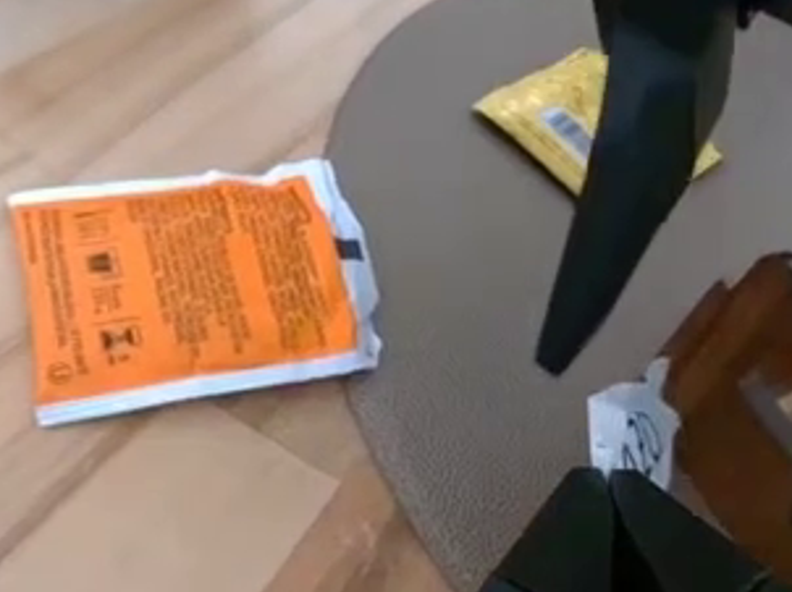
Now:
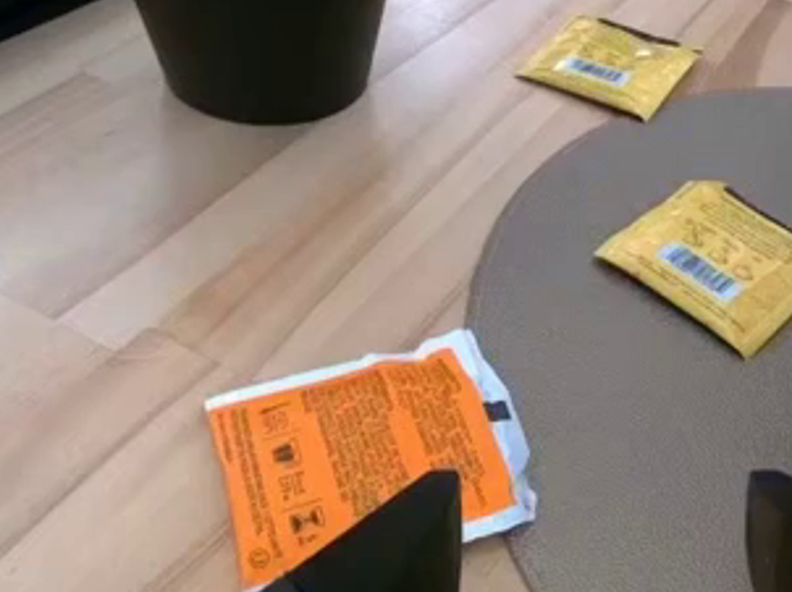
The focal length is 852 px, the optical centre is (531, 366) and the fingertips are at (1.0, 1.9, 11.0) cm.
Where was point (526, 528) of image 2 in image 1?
[367, 375]
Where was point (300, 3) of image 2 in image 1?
out of view
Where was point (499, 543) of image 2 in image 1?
[336, 386]
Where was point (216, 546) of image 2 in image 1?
[9, 355]
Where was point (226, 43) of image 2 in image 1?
out of view
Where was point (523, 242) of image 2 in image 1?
[395, 80]
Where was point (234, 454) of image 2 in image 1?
[40, 257]
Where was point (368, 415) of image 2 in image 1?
[203, 234]
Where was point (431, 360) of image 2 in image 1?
[281, 186]
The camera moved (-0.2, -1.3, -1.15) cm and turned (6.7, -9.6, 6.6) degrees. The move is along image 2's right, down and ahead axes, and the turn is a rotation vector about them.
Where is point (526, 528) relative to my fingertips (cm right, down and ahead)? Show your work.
Same point in image 1: (367, 375)
Lens distortion: small
With the camera's turn undone = (367, 375) rotated by (-6.7, 9.6, -6.6) degrees = (519, 485)
Disparity in y = 485 − 528 = -43 px
Pixels from centre = 485 − 366 = 119 px
Depth = (focal length × move down − pixels from centre × move ahead) / disparity = (852 × (-1.3) − 119 × (-1.15)) / (-43) = (-1107.6 − (-136.85)) / (-43) = -970.75 / (-43) = 22.6 cm
Right of the camera = (x − centre x) × depth / focal length = (526 − 531) × 22.6 / 852 = -0.1 cm
Down from the camera = (y − centre y) × depth / focal length = (528 − 366) × 22.6 / 852 = 4.3 cm
Offset = (right, down, depth) − fingertips = (-0.1, 4.3, 22.6) − (1.0, 1.9, 11.0) = (-1.1, 2.4, 11.6) cm
If I closed now, would that point be between the fingertips? no
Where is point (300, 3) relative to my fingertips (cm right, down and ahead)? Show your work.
Same point in image 1: out of view, so can't triangulate
Estimated depth ≈ 28.8 cm
Right of the camera ≈ -7.9 cm
Down from the camera ≈ -12.4 cm
Offset = (right, down, depth) − fingertips = (-7.9, -12.4, 28.8) − (1.0, 1.9, 11.0) = (-8.9, -14.3, 17.8) cm
If I closed now, would that point be between the fingertips? no
